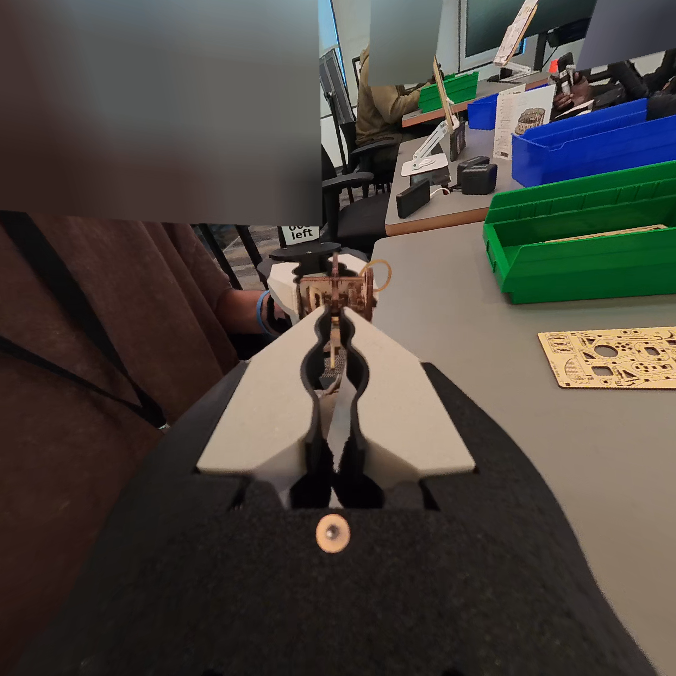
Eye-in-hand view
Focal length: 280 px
What's the as-the-crow-flies distance from the point at x=594, y=350 to the point at x=75, y=557?
(a) 791 millimeters
(b) 526 millimeters
(b) 526 millimeters

State how much farther from the camera the point at x=551, y=351 is than the point at x=75, y=557.
(a) 157 millimeters
(b) 252 millimeters
(a) 157 millimeters

Tell me the distance from the viewpoint to the point at x=594, y=350.
(a) 920 millimeters
(b) 339 millimeters
(c) 1517 millimeters
(d) 558 millimeters
(b) 339 millimeters

Quick one: depth of the point at x=1, y=282?
(a) 280 millimeters
(b) 428 millimeters
(c) 183 millimeters
(d) 655 millimeters
(c) 183 millimeters

What is the depth value of the point at x=7, y=446?
(a) 173 millimeters
(b) 113 millimeters
(a) 173 millimeters

